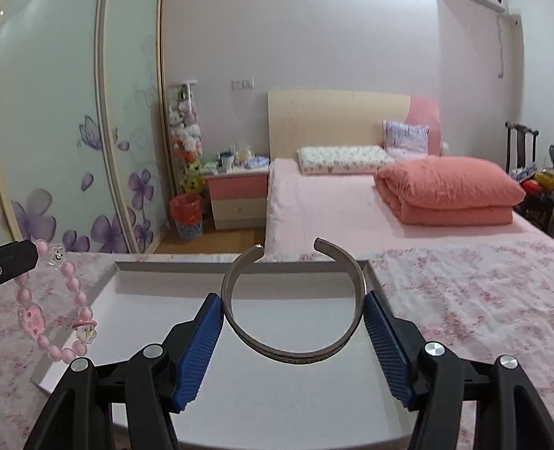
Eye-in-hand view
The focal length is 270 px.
- Tell me how far into the scene the bed near 338,215 sits, measured from the camera. Measure in feet.
- 4.0 ft
- Going by depth from the camera, is the pink floral cloth near 492,316 the nearer one relative to the tray near 128,270?
- yes
- Depth reading at the point at 231,214, in feet?
- 6.7 ft
- Tell which is farther away: the point at 427,63 or the point at 412,244.
- the point at 427,63
- How far from the camera would you say the point at 379,210 is, in feet?
- 4.0 ft
